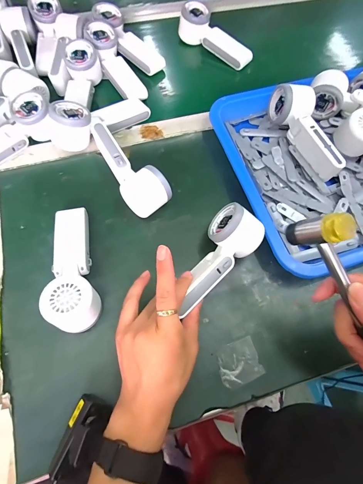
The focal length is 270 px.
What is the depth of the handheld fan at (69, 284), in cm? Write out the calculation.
Opposite edges: (58, 211), (77, 333)
Actual span: about 15.6 cm
Span in pixels = sqrt((77 - 58)^2 + (333 - 211)^2) = 123 px
Depth = focal length * actual span / span in pixels = 270 * 15.6 / 123 = 34.2 cm
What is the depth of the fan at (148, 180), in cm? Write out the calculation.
Opposite edges: (92, 118), (162, 206)
Actual span: about 16.8 cm
Span in pixels = sqrt((162 - 92)^2 + (206 - 118)^2) = 112 px
Depth = focal length * actual span / span in pixels = 270 * 16.8 / 112 = 40.5 cm
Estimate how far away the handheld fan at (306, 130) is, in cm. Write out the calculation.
Opposite edges: (282, 84), (327, 181)
Actual span: about 16.5 cm
Span in pixels = sqrt((327 - 282)^2 + (181 - 84)^2) = 107 px
Depth = focal length * actual span / span in pixels = 270 * 16.5 / 107 = 41.6 cm
